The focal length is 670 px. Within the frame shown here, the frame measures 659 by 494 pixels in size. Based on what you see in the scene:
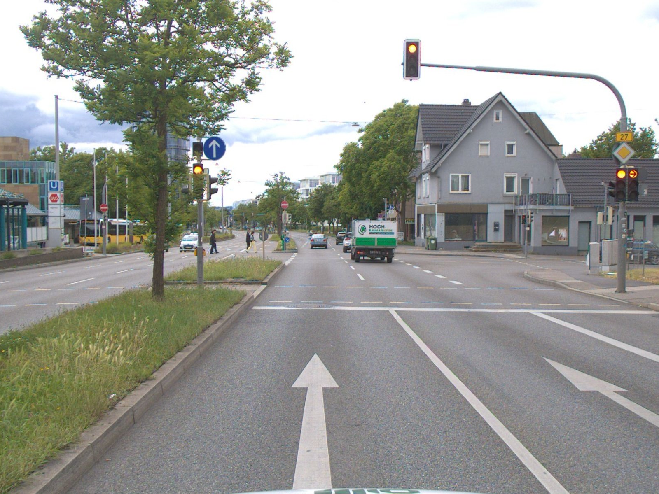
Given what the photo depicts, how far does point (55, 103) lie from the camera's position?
4740cm

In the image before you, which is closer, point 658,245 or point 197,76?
point 197,76

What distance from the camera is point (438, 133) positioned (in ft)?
185

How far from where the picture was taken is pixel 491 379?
7.31m

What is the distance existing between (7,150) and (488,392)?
78.2 m

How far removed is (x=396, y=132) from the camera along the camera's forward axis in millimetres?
69470

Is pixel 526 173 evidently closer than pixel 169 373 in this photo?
No

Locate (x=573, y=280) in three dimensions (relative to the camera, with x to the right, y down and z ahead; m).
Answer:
(7.79, 1.01, 21.19)

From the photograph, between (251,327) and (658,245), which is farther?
(658,245)

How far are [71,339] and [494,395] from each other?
477cm

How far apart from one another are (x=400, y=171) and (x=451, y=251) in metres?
21.0

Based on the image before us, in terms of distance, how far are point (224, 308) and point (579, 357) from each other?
6.09m

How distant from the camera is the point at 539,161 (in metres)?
53.3

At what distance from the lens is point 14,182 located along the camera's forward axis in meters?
73.0

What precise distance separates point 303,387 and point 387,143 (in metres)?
64.2

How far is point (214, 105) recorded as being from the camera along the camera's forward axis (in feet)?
44.9

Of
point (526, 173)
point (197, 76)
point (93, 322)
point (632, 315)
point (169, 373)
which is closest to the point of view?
point (169, 373)

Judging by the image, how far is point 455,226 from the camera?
2533 inches

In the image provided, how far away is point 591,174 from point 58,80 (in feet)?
156

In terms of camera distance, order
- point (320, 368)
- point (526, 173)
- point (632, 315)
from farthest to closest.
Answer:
point (526, 173) > point (632, 315) > point (320, 368)

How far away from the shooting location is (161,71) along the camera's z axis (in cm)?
1038

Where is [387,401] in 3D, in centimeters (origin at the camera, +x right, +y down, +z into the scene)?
(56, 142, 642)

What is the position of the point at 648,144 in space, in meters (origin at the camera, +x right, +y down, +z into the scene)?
(28.15, -8.65, 58.49)
